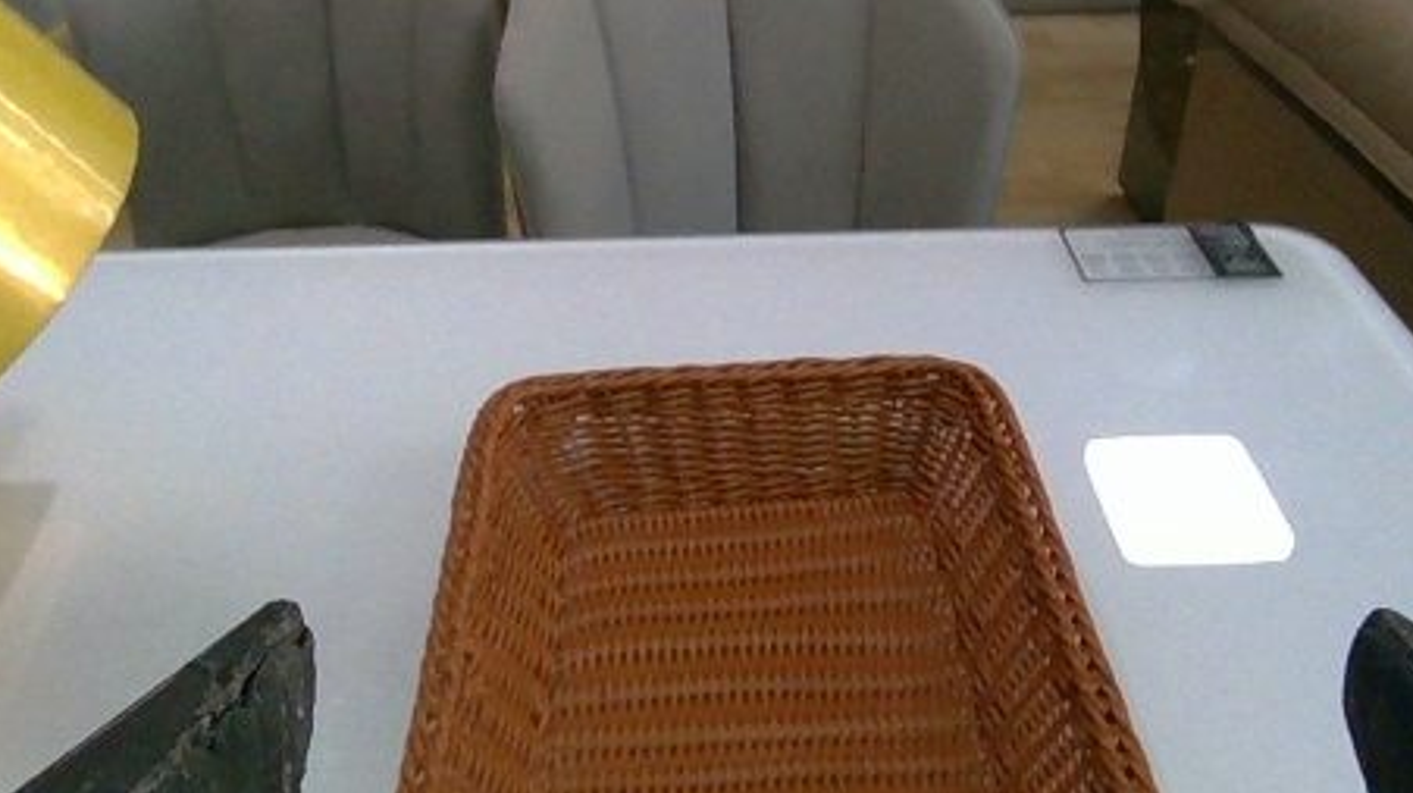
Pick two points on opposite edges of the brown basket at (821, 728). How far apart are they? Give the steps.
Real size ≈ 24.4 cm
Opposite edges: (411, 728), (1129, 728)
Apparent size = 1129 - 411 = 718 px
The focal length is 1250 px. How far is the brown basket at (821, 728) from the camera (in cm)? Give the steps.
Distance = focal length · real size / apparent size = 1250 · 24.4 / 718 = 42.5 cm
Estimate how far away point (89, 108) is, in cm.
23.4
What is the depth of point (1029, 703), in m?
0.471
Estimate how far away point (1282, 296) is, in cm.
80.5
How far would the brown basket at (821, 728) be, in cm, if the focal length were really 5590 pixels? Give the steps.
Distance = focal length · real size / apparent size = 5590 · 24.4 / 718 = 190.0 cm
